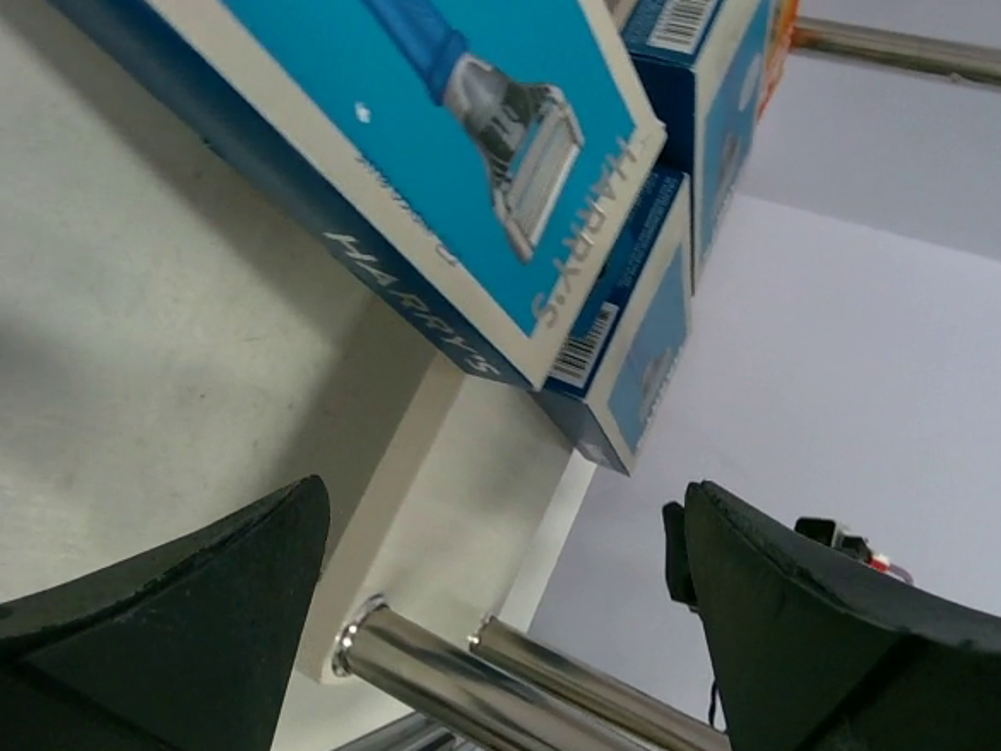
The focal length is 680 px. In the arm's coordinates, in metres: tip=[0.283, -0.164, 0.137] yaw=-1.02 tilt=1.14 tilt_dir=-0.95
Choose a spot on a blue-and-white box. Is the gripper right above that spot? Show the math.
Blue-and-white box: at (698, 45)
Spot straight below the gripper: (124, 336)
Error right in the picture ≈ 0.187 m
Error up in the picture ≈ 0.034 m
Picture right, in the arm's axes = (cos(yaw), sin(yaw)) = (cos(-1.02), sin(-1.02)) = (0.523, -0.852)
Picture up, in the arm's axes = (-sin(yaw), cos(yaw)) = (0.852, 0.523)
Move = error right · picture right + error up · picture up = 0.187 · (0.523, -0.852) + 0.034 · (0.852, 0.523) = (0.127, -0.142) m
Target = tip + move = (0.283, -0.164) + (0.127, -0.142) = (0.410, -0.306) m
Length of the move = √(0.127² + (-0.142)²) = 0.191 m
Lined up (within 0.02 m)? 0.191 ≥ 0.02, so no
